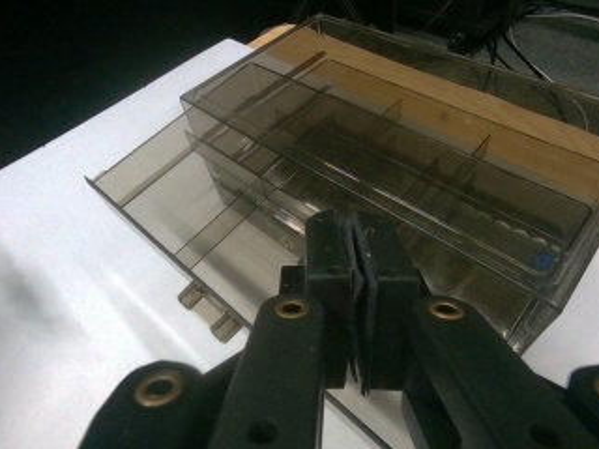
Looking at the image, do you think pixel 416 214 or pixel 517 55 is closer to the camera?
pixel 416 214

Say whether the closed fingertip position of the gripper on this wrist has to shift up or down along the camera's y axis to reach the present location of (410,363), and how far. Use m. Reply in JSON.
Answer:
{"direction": "down", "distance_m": 0.020}

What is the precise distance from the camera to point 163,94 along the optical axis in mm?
453

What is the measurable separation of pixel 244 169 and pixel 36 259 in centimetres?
20.7

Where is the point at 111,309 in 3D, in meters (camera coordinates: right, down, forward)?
(-0.133, 0.060, 0.289)

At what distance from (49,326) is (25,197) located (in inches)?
5.91

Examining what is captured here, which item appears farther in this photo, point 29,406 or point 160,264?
point 160,264

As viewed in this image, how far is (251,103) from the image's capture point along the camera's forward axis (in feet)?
0.93

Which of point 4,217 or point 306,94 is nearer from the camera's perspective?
point 306,94

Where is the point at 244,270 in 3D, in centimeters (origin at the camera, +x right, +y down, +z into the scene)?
(-4.0, 3.3, 29.6)

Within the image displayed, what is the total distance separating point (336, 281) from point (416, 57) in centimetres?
23.9

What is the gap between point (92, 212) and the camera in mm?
352

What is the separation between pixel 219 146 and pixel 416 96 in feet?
0.47

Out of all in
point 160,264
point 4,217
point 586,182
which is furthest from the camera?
point 4,217

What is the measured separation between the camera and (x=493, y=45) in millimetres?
1502

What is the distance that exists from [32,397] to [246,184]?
190mm

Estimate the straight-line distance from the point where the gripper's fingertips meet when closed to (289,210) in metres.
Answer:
0.13

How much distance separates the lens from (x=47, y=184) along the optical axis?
382mm

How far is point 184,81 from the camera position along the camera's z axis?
1.522 feet

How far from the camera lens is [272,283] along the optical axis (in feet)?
0.94

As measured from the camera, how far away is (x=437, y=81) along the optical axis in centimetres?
27.0

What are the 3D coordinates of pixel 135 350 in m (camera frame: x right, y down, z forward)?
(-0.107, 0.083, 0.268)

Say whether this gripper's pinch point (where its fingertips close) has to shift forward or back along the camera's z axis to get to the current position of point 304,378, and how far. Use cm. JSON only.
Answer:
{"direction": "back", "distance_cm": 5.6}

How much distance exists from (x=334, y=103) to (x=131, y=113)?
0.846 ft

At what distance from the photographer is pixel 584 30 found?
1.56 meters

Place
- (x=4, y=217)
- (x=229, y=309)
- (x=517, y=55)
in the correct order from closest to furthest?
1. (x=229, y=309)
2. (x=4, y=217)
3. (x=517, y=55)

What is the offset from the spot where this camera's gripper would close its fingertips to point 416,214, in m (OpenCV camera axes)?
(0.041, -0.011, 0.065)
